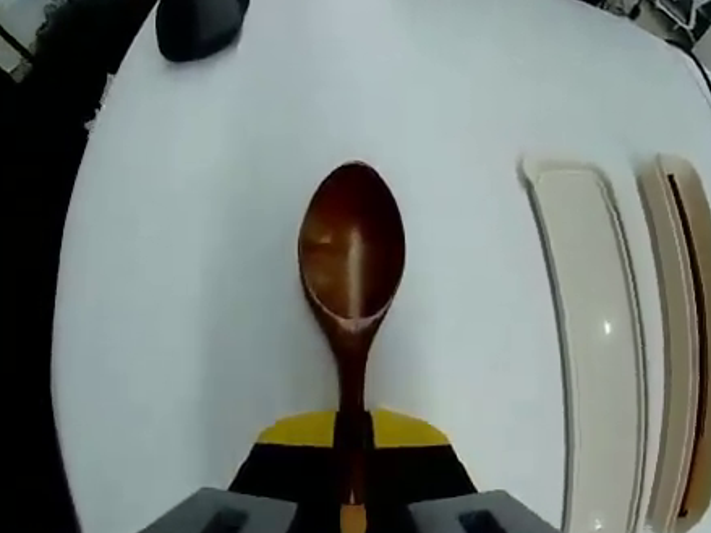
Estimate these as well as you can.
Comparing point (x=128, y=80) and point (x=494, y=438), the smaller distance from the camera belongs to point (x=494, y=438).
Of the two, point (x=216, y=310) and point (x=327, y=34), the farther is point (x=327, y=34).
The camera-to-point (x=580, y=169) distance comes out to 6.0 inches.
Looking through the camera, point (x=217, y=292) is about 5.3 inches away.
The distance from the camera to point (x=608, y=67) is 7.1 inches.
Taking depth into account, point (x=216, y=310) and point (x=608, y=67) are 12.4 inches apart.
